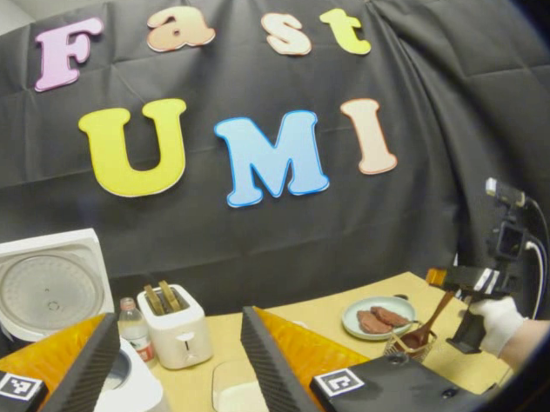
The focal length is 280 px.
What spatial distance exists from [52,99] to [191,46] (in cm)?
54.9

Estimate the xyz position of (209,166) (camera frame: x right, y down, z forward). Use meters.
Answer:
(-0.207, -0.144, 0.861)

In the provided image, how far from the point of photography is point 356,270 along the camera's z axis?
104.6cm

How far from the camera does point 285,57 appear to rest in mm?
918

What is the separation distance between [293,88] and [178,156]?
505 millimetres

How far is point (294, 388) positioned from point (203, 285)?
0.868m

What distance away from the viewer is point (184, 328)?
0.541 m

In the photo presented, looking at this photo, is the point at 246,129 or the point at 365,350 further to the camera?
the point at 246,129

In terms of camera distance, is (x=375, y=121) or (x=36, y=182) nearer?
(x=36, y=182)

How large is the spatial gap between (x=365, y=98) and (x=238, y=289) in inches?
36.89

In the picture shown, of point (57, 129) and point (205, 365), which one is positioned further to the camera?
point (57, 129)

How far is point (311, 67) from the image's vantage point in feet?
3.097

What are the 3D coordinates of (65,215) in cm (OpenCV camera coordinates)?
(-65.6, 4.3, 70.1)

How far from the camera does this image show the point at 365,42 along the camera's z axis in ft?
3.278

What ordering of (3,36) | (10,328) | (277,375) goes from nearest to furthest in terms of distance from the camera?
(277,375) < (10,328) < (3,36)

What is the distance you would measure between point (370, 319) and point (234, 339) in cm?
38.3

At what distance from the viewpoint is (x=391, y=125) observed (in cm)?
103.1

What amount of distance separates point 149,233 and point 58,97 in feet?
2.091

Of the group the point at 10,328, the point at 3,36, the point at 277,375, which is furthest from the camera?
the point at 3,36

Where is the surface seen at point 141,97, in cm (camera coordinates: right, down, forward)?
(-41.6, -41.2, 77.2)

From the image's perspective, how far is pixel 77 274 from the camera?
40.9 centimetres

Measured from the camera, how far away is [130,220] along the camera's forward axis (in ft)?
2.574

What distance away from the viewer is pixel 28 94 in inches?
24.22
